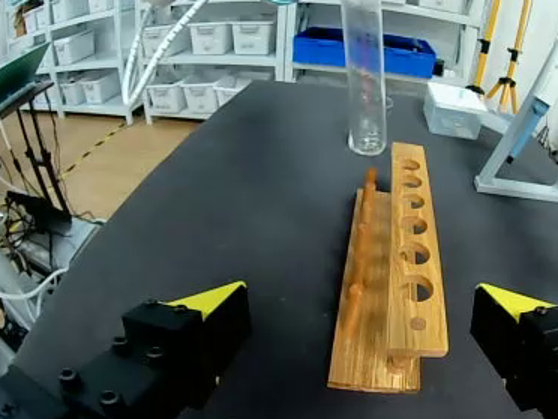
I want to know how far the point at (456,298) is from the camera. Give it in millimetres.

About 260 millimeters

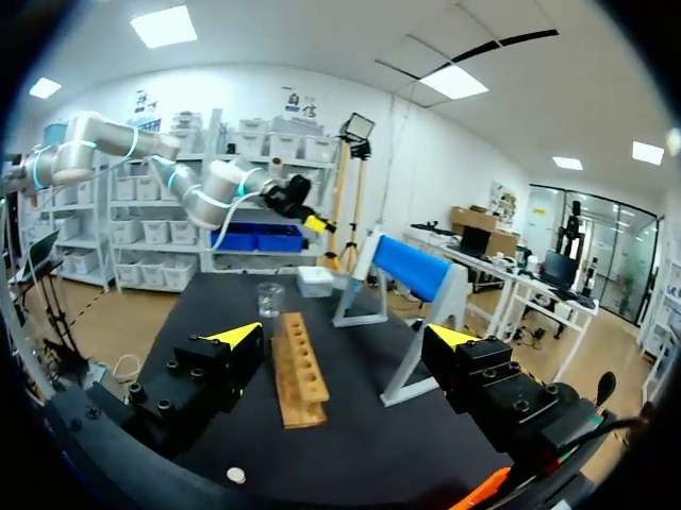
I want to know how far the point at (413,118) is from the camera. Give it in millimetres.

About 2673 millimeters

